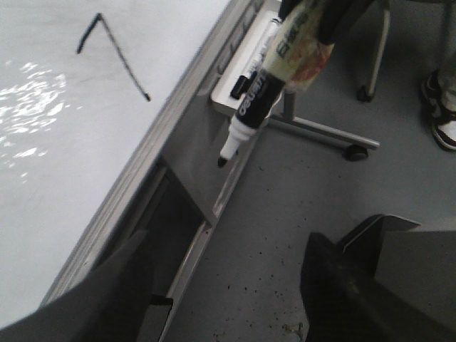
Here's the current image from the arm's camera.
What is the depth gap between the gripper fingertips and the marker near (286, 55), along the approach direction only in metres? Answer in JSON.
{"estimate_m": 0.069}
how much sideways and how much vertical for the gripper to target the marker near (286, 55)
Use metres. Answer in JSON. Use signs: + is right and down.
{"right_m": 0.028, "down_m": -0.059}
